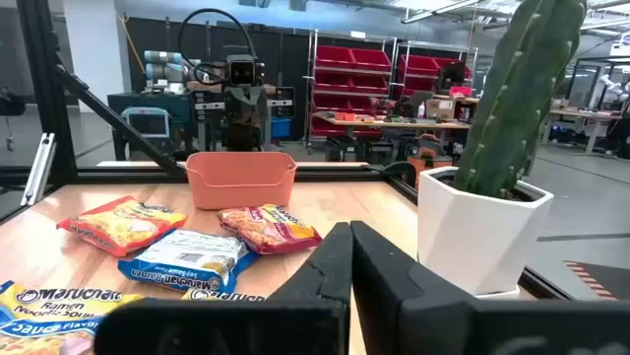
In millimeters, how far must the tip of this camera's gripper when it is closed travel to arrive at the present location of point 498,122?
291

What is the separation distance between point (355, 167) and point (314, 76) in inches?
149.10

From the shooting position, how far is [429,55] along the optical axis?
4826 mm

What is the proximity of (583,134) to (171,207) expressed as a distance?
713.0cm

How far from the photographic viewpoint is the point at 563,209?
313.6cm

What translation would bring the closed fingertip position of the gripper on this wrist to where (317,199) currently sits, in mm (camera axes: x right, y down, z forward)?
(-8, 24, 566)

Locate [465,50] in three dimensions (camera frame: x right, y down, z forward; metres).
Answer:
(2.307, -1.986, 4.892)

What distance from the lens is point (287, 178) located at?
1.940 ft

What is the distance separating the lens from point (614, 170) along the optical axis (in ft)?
15.991

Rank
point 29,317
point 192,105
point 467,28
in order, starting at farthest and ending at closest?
1. point 467,28
2. point 192,105
3. point 29,317

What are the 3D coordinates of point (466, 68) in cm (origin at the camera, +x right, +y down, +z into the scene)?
(210.3, -155.0, 443.3)

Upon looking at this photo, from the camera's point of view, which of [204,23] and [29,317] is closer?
[29,317]

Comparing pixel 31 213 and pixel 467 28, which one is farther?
pixel 467 28

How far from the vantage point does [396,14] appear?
4.961m

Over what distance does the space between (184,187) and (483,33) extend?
592.2 centimetres

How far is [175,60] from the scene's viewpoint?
2604 millimetres

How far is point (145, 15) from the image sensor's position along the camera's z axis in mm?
4310

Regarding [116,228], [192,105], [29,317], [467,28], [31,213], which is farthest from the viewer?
[467,28]

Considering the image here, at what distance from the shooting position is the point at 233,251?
0.403 meters

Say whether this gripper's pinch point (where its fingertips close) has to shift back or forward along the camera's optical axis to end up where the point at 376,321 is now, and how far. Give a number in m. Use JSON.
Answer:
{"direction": "back", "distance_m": 0.035}

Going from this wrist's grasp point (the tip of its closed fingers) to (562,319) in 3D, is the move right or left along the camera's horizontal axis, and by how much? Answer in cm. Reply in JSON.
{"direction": "right", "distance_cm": 1.6}

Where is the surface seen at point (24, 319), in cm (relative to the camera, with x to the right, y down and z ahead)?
(-25.0, 12.0, 27.1)

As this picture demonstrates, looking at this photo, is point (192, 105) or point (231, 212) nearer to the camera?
point (231, 212)

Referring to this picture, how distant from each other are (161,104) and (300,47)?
2.509 m

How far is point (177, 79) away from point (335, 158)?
157.6 cm

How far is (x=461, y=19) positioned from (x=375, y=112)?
2880 millimetres

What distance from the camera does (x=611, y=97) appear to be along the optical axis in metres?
5.102
